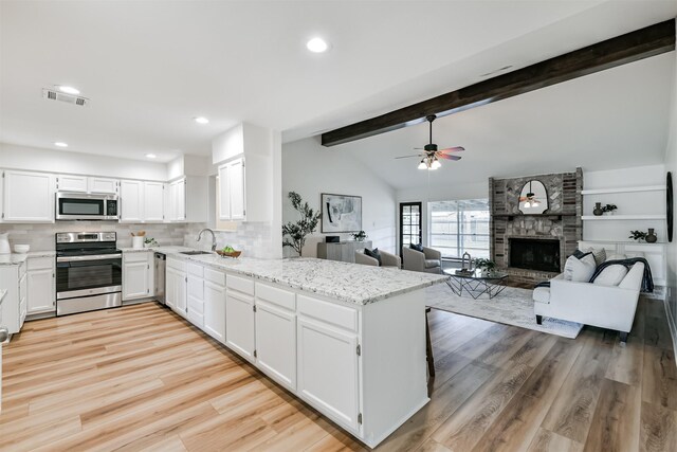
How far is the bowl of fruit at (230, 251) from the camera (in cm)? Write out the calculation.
Endpoints: (215, 250), (241, 252)
Physical span ≈ 32.2 cm
Apparent span = √((241 − 215)² + (252 − 250)²) = 26 px
Focal length ≈ 320 px
Depth = focal length × physical span ÷ apparent span = 320 × 32.2 ÷ 26 = 396.3 cm
